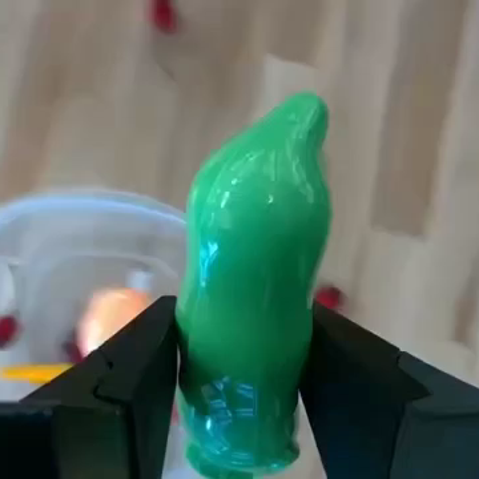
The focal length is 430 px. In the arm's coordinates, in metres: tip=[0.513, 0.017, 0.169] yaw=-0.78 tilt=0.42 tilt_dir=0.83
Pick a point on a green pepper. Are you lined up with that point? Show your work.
Green pepper: at (256, 281)
Spot straight below the gripper: (242, 319)
Offset right in the picture ≈ 0.000 m
Offset up in the picture ≈ 0.010 m
Picture right, in the arm's axes = (cos(yaw), sin(yaw)) = (cos(-0.78), sin(-0.78)) = (0.711, -0.703)
Picture up, in the arm's axes = (-sin(yaw), cos(yaw)) = (0.703, 0.711)
Move = offset right × picture right + offset up × picture up = 0.000 × (0.711, -0.703) + 0.010 × (0.703, 0.711) = (0.007, 0.007) m
New position = tip + move = (0.513, 0.017) + (0.007, 0.007) = (0.520, 0.024) m
Distance to move = √(0.007² + 0.007²) = 0.010 m
Lined up (within 0.02 m)? 0.010 < 0.02, so yes
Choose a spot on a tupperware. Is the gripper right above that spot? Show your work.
Tupperware: at (28, 313)
Spot straight below the gripper: (242, 319)
Offset right in the picture ≈ -0.127 m
Offset up in the picture ≈ -0.013 m
Picture right, in the arm's axes = (cos(yaw), sin(yaw)) = (cos(-0.78), sin(-0.78)) = (0.711, -0.703)
Picture up, in the arm's axes = (-sin(yaw), cos(yaw)) = (0.703, 0.711)
Move = offset right × picture right + offset up × picture up = -0.127 × (0.711, -0.703) + (-0.013) × (0.703, 0.711) = (-0.099, 0.080) m
New position = tip + move = (0.513, 0.017) + (-0.099, 0.080) = (0.414, 0.097) m
Distance to move = √((-0.099)² + 0.080²) = 0.127 m
Lined up (within 0.02 m)? 0.127 ≥ 0.02, so no
